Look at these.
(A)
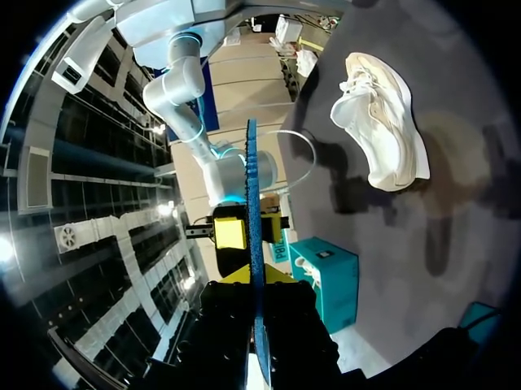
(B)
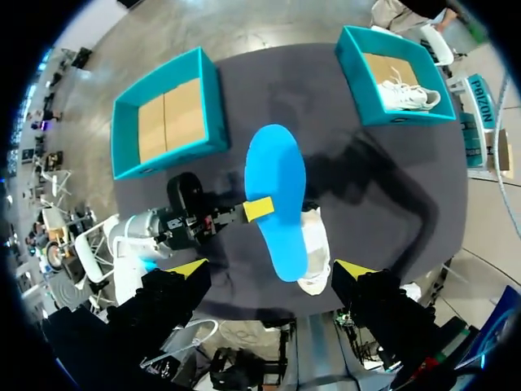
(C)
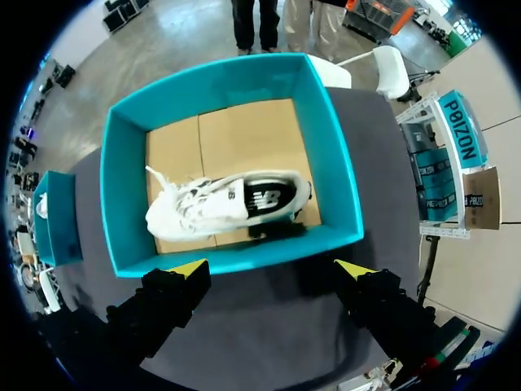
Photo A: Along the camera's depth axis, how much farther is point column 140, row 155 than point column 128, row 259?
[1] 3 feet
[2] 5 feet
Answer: 1
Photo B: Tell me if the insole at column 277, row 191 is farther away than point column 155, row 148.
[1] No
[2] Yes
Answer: 1
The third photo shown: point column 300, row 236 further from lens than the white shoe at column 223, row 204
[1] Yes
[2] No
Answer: 1
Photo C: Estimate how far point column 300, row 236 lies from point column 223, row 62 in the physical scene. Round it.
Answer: 1 foot.
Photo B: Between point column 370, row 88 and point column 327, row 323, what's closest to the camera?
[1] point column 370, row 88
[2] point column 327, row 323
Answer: 1
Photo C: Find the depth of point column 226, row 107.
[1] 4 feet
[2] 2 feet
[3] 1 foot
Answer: 3
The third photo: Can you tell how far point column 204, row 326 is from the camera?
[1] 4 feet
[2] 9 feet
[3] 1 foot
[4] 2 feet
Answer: 3
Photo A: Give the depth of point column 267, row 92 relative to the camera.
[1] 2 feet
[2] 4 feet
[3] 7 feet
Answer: 3
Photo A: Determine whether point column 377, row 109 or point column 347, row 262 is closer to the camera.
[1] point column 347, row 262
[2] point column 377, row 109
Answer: 2
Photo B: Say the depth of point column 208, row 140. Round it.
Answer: 1 foot.
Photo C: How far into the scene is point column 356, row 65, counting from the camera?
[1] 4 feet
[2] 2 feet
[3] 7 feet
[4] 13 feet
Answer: 1
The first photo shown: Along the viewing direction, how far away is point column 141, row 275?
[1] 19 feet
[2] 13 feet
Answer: 2
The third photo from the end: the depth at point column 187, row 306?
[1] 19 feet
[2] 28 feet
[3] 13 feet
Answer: 1
